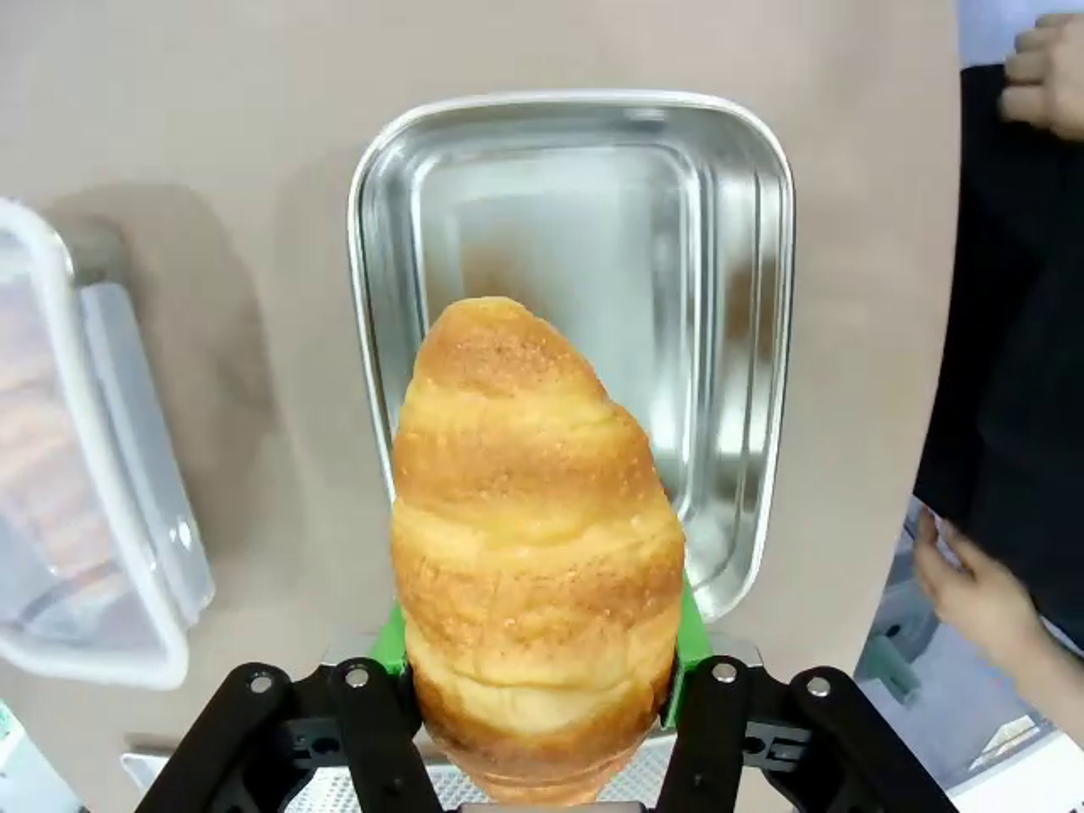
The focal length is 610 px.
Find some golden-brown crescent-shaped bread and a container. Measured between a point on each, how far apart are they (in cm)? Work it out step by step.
Golden-brown crescent-shaped bread: at (539, 541), depth ≈ 9.4 cm
Container: at (630, 212), depth ≈ 21.1 cm
Offset across the image ≈ 9.9 cm
Depth offset = 21.1 − 9.4 = 11.7 cm
Straight-line distance = √(offset across the image² + depth offset²) = √(9.9² + 11.7²) = 15.3 cm
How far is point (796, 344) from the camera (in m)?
0.242
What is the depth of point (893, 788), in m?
0.067
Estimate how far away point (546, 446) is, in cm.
9.4
